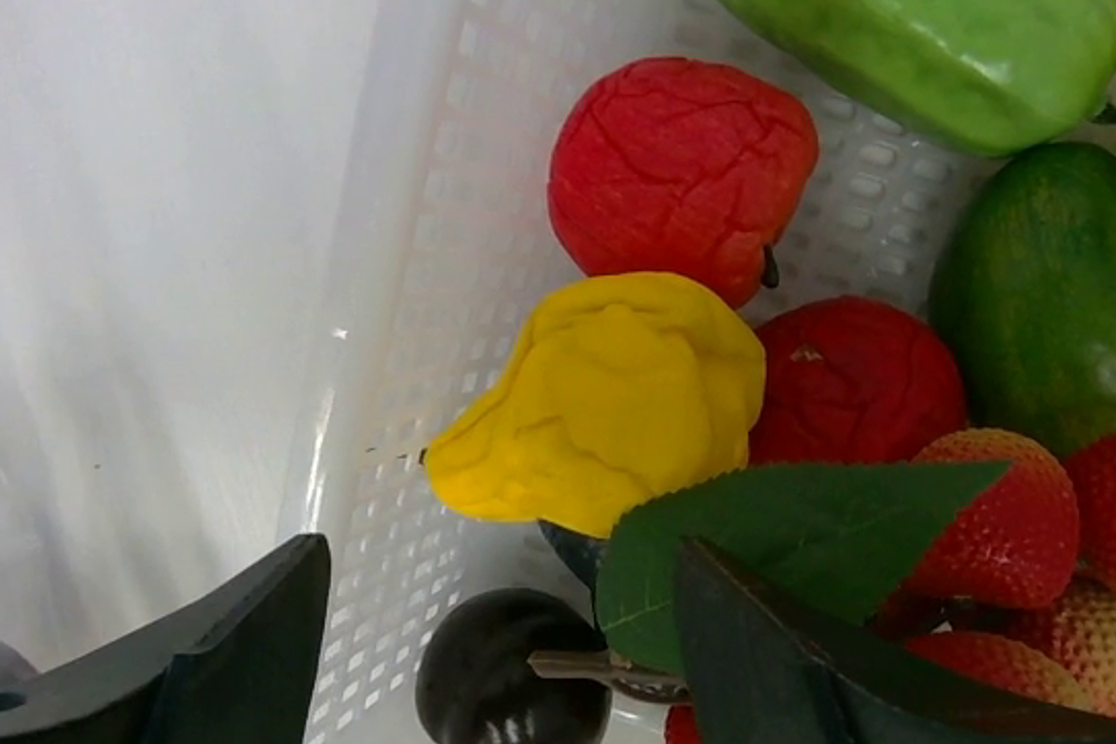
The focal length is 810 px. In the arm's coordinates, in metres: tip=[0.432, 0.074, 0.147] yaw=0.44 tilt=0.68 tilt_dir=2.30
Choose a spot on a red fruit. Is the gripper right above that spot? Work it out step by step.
Red fruit: at (1006, 553)
Where the gripper would land: (536, 495)
Error right in the image ≈ 0.095 m
Error up in the image ≈ -0.004 m
Image right, in the arm's axes = (cos(yaw), sin(yaw)) = (cos(0.44), sin(0.44)) = (0.905, 0.426)
Image up, in the arm's axes = (-sin(yaw), cos(yaw)) = (-0.426, 0.905)
Move = error right × image right + error up × image up = 0.095 × (0.905, 0.426) + (-0.004) × (-0.426, 0.905) = (0.088, 0.037) m
New position = tip + move = (0.432, 0.074) + (0.088, 0.037) = (0.520, 0.111) m
Length of the move = √(0.088² + 0.037²) = 0.095 m
Lined up (within 0.02 m)? 0.095 ≥ 0.02, so no
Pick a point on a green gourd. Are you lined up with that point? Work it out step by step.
Green gourd: at (987, 48)
Where the gripper would land: (536, 495)
Error right in the image ≈ 0.097 m
Error up in the image ≈ 0.100 m
Image right, in the arm's axes = (cos(yaw), sin(yaw)) = (cos(0.44), sin(0.44)) = (0.905, 0.426)
Image up, in the arm's axes = (-sin(yaw), cos(yaw)) = (-0.426, 0.905)
Move = error right × image right + error up × image up = 0.097 × (0.905, 0.426) + 0.100 × (-0.426, 0.905) = (0.045, 0.132) m
New position = tip + move = (0.432, 0.074) + (0.045, 0.132) = (0.477, 0.206) m
Length of the move = √(0.045² + 0.132²) = 0.139 m
Lined up (within 0.02 m)? 0.139 ≥ 0.02, so no
